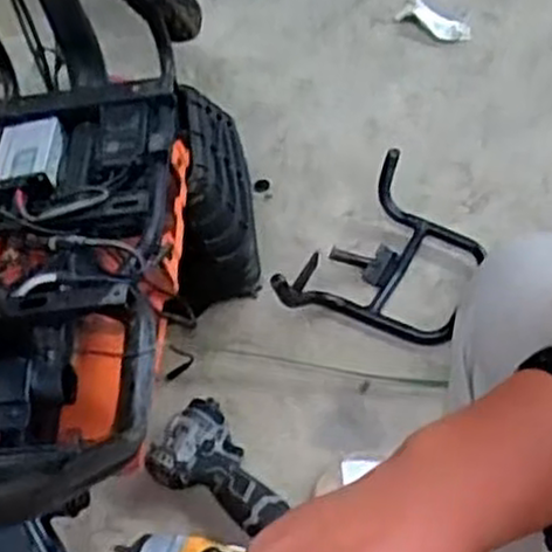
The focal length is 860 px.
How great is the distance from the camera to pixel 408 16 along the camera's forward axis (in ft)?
4.591

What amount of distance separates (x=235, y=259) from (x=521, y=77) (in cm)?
55.8

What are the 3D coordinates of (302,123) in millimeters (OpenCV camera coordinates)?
(42, -232, 1306)

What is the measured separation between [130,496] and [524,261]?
25.88 inches

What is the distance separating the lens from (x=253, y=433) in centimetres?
105.9

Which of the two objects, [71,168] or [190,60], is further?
[190,60]

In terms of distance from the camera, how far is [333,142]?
1.293 m

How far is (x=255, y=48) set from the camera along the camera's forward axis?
137.3 centimetres

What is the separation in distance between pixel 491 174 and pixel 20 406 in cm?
75.5

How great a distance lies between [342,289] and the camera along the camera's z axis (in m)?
1.145

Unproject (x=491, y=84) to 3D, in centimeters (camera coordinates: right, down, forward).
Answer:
(33.7, -29.8, 131.9)

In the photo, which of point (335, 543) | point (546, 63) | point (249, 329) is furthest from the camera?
point (546, 63)

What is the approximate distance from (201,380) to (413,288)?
1.005ft

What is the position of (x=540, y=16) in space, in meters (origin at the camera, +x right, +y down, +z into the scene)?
(0.426, -0.415, 1.354)

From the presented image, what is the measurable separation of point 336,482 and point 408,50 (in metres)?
0.729

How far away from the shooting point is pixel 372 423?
1034 mm

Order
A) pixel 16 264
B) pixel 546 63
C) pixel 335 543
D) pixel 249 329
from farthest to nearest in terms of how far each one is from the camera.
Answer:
pixel 546 63 > pixel 249 329 > pixel 16 264 > pixel 335 543

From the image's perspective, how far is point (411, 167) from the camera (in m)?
1.233

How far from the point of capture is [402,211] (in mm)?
1183

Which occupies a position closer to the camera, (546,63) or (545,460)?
(545,460)

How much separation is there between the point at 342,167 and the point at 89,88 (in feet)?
1.334

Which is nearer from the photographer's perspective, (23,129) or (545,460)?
(545,460)

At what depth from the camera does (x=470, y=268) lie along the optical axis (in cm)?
115.1
